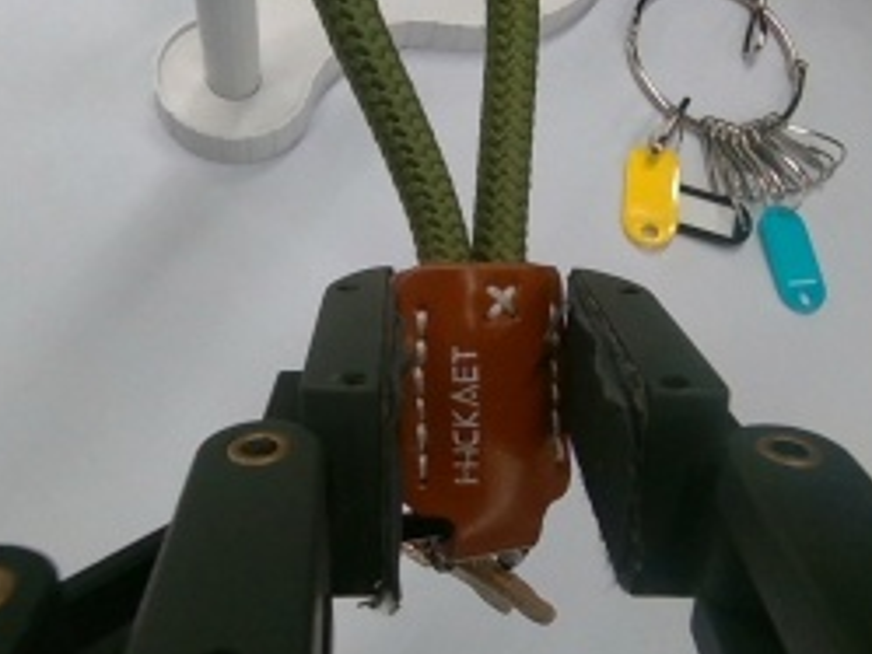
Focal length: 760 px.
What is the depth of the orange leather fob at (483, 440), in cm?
9.8
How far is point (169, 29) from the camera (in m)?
0.28
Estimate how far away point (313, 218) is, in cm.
28.4
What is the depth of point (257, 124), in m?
0.28
